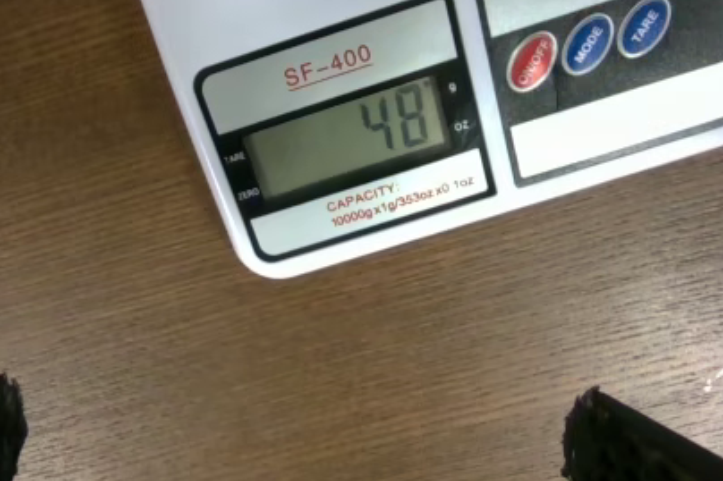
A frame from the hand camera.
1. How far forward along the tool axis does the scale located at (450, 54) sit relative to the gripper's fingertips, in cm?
Roughly 8.0 cm.
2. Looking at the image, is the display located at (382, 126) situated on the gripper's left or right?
Right.
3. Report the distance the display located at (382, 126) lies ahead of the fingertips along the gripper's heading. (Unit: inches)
Roughly 3.0 in.
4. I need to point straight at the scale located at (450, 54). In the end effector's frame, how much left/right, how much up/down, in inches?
Right 1.5 in, up 1.7 in.
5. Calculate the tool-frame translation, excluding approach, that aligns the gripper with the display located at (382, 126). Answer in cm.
Right 2.1 cm, up 2.6 cm.
